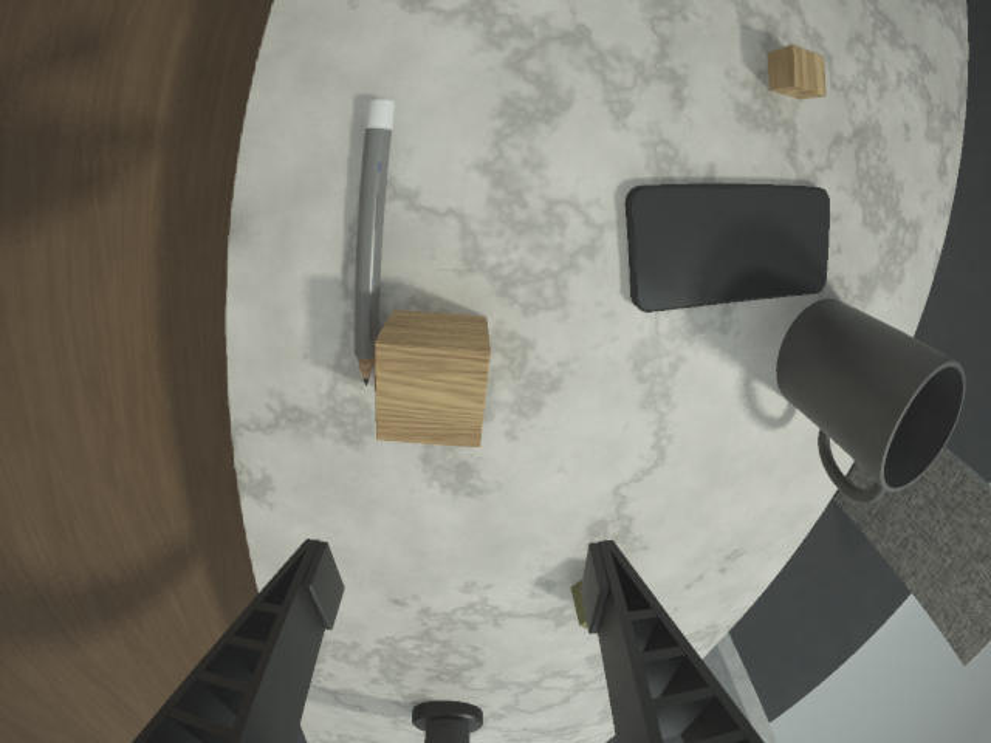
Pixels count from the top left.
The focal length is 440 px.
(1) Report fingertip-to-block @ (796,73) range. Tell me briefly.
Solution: It's 27.1 centimeters.
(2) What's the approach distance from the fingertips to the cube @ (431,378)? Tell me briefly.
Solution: Still 10.3 centimeters.
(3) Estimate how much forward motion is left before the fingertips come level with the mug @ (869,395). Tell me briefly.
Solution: About 7.9 centimeters.
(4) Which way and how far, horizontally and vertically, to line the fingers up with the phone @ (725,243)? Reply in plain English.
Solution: Needs 13.6 centimeters right and 6.0 centimeters up to point at the phone @ (725,243).
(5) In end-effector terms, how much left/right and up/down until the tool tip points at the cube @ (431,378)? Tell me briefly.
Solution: About 1.8 centimeters left and 0.2 centimeters up.
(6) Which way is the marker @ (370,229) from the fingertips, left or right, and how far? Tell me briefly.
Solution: About 4.9 centimeters left.
